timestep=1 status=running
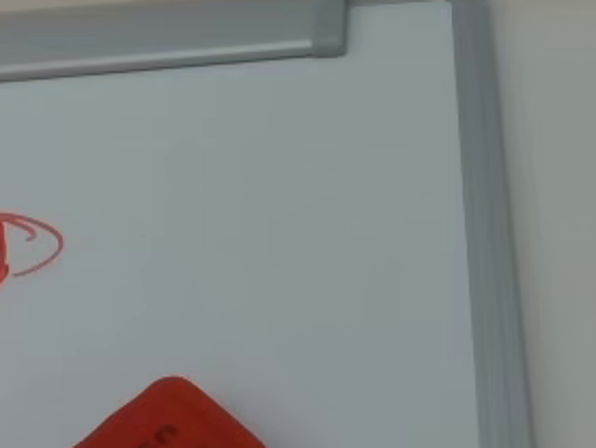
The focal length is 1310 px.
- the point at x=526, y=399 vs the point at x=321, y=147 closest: The point at x=526, y=399
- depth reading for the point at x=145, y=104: 59 centimeters
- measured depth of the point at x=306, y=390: 47 centimeters
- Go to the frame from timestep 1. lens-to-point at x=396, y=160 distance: 54 centimeters
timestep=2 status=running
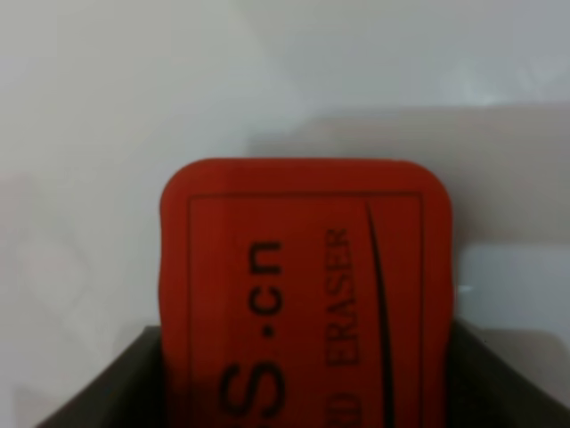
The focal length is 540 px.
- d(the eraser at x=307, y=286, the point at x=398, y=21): 6 centimeters
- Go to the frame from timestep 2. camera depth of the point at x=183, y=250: 11 centimeters
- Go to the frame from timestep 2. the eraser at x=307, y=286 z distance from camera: 11 centimeters
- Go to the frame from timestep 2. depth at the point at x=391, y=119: 13 centimeters
